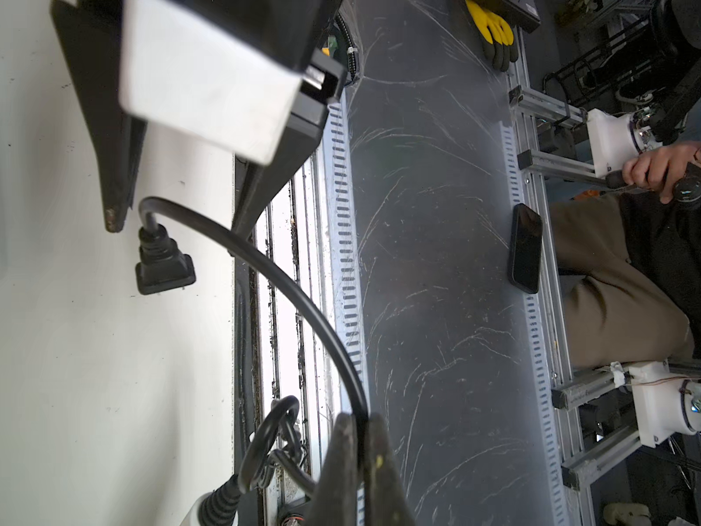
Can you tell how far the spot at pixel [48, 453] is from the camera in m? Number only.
0.243

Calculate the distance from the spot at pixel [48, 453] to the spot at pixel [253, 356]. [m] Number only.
0.165

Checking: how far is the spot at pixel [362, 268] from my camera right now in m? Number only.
0.383

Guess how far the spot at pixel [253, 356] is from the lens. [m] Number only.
0.320

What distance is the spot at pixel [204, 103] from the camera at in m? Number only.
0.061

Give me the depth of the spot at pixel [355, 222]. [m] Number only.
0.388

